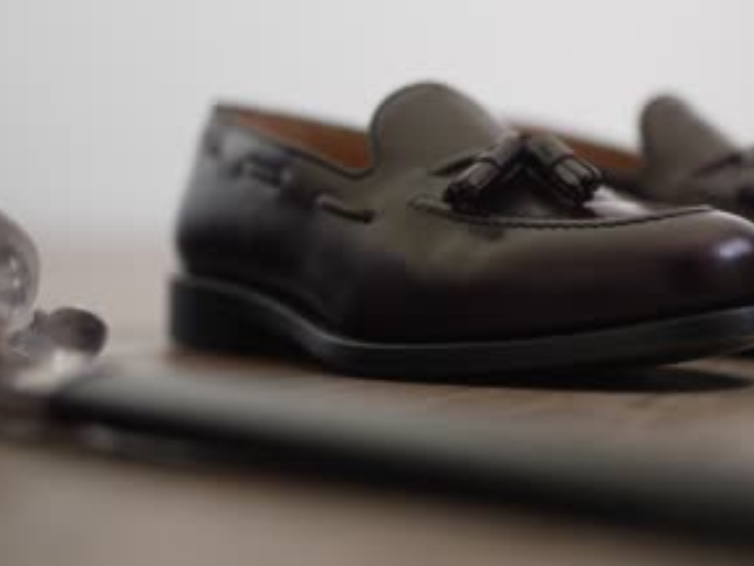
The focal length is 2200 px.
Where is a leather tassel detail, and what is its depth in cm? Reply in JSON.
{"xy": [524, 161], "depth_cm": 86.5}
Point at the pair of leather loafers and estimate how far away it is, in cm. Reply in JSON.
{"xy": [540, 250], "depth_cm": 83.9}
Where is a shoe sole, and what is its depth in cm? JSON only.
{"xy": [459, 360], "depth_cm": 85.1}
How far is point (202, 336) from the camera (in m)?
1.033
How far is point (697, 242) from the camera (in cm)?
81.9
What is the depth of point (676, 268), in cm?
81.3
